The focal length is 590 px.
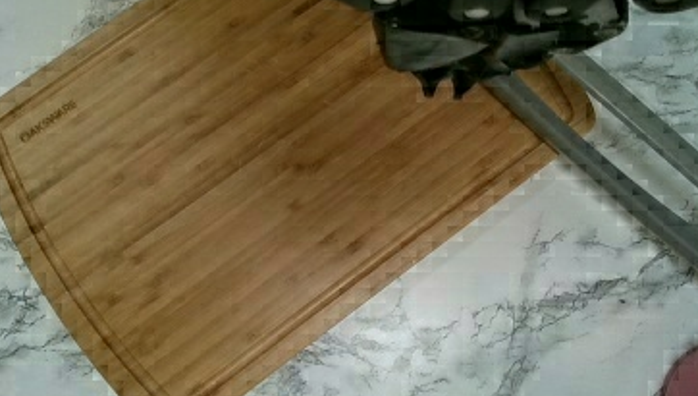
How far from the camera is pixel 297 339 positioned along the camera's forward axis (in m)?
0.429

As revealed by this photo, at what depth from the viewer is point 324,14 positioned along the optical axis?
0.465 meters

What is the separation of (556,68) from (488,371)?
232mm

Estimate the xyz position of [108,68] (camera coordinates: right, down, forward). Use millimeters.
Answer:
(-190, -102, 467)

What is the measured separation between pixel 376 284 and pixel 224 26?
0.234 metres

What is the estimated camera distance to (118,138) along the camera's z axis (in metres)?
0.454

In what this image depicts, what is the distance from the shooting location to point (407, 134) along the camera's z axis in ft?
1.471

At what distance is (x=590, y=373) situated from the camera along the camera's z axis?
1.433 feet

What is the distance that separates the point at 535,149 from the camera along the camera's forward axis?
1.460 ft

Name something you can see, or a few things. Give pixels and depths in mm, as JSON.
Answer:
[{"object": "cutting board", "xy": [241, 196], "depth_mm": 442}]

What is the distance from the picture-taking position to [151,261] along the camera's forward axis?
0.436 meters

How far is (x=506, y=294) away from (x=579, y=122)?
14.0cm

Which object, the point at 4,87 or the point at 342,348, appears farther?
the point at 4,87

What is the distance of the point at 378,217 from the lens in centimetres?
43.9

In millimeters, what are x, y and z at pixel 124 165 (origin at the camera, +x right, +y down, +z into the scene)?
(-170, -25, 450)

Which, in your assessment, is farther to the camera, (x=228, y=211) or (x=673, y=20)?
(x=673, y=20)

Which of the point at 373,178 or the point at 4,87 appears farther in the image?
the point at 4,87

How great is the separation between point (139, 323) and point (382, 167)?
0.688ft
